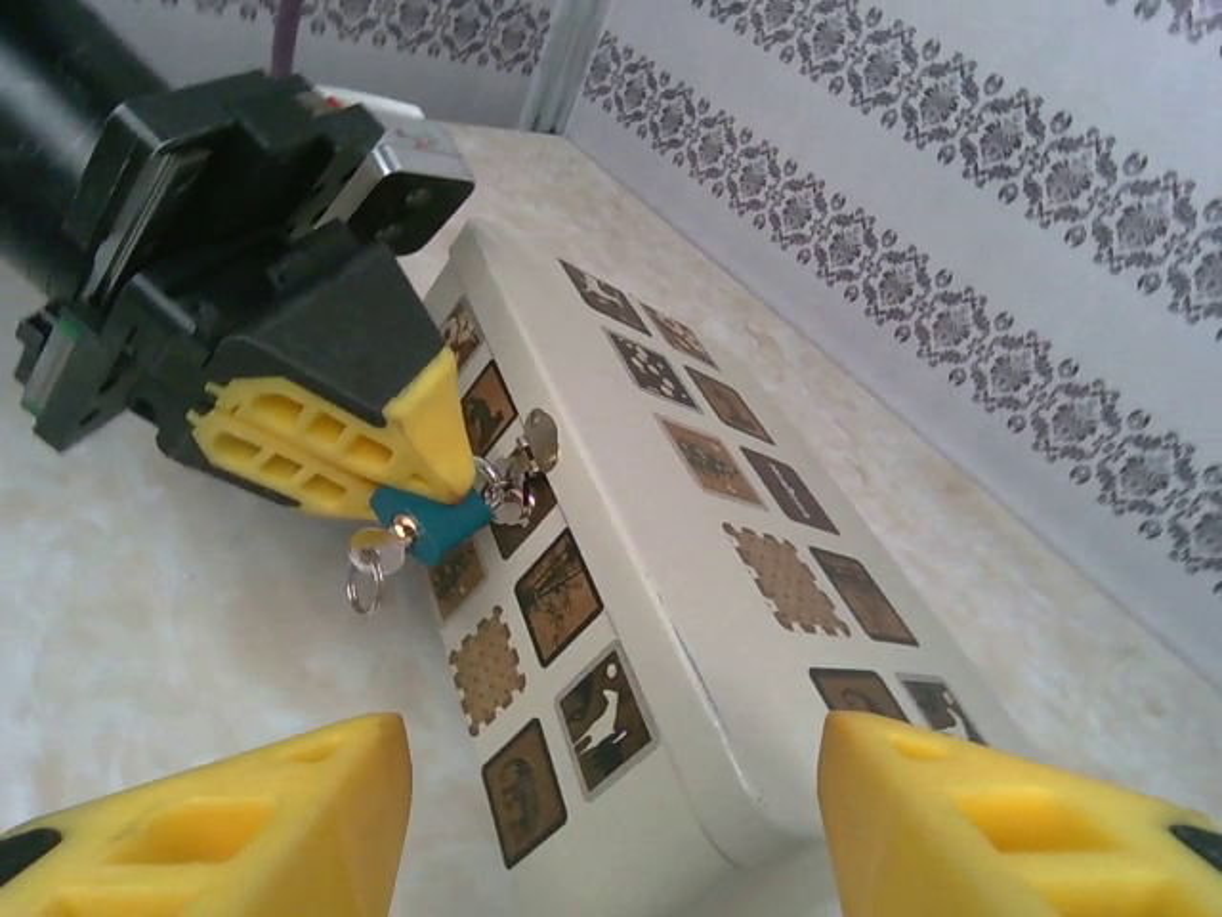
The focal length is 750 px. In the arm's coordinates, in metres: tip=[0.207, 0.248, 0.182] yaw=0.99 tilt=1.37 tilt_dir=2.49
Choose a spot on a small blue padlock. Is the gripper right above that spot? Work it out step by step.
Small blue padlock: at (430, 522)
Spot straight below the gripper: below the picture
Error right in the picture ≈ -0.028 m
Error up in the picture ≈ 0.094 m
Picture right, in the arm's axes = (cos(yaw), sin(yaw)) = (cos(0.99), sin(0.99)) = (0.549, 0.836)
Picture up, in the arm's axes = (-sin(yaw), cos(yaw)) = (-0.836, 0.549)
Move = error right × picture right + error up × picture up = -0.028 × (0.549, 0.836) + 0.094 × (-0.836, 0.549) = (-0.094, 0.028) m
Target = tip + move = (0.207, 0.248) + (-0.094, 0.028) = (0.113, 0.276) m
Distance to move = √((-0.094)² + 0.028²) = 0.098 m
Lined up (within 0.02 m)? 0.098 ≥ 0.02, so no
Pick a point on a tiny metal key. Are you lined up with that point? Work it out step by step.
Tiny metal key: at (377, 551)
Spot straight below the gripper: below the picture
Error right in the picture ≈ -0.038 m
Error up in the picture ≈ 0.084 m
Picture right, in the arm's axes = (cos(yaw), sin(yaw)) = (cos(0.99), sin(0.99)) = (0.549, 0.836)
Picture up, in the arm's axes = (-sin(yaw), cos(yaw)) = (-0.836, 0.549)
Move = error right × picture right + error up × picture up = -0.038 × (0.549, 0.836) + 0.084 × (-0.836, 0.549) = (-0.091, 0.014) m
Target = tip + move = (0.207, 0.248) + (-0.091, 0.014) = (0.116, 0.262) m
Distance to move = √((-0.091)² + 0.014²) = 0.092 m
Lined up (within 0.02 m)? 0.092 ≥ 0.02, so no
